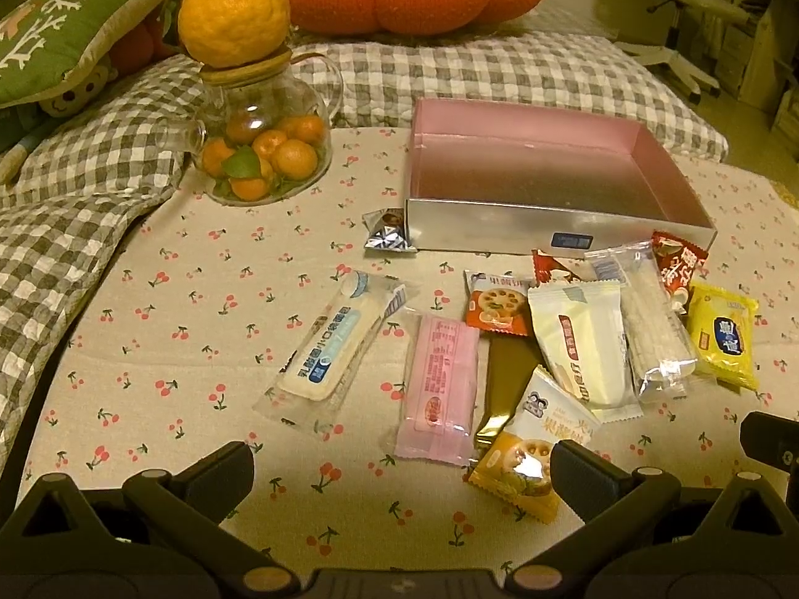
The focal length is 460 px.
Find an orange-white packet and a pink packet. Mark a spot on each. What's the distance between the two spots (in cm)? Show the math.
Orange-white packet: pixel (529, 456), depth ~ 21.7 cm
Pink packet: pixel (439, 391), depth ~ 23.8 cm
Offset across the image ~ 5.4 cm
Depth offset = 23.8 - 21.7 = 2.1 cm
Straight-line distance = sqrt(offset across the image**2 + depth offset**2) = sqrt(5.4**2 + 2.1**2) = 5.8 cm
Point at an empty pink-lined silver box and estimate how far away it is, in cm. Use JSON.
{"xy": [535, 225], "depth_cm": 31.2}
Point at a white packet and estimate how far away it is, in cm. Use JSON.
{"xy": [581, 345], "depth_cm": 25.1}
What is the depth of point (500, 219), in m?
0.312
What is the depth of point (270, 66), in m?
0.317
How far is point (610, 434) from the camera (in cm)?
24.3
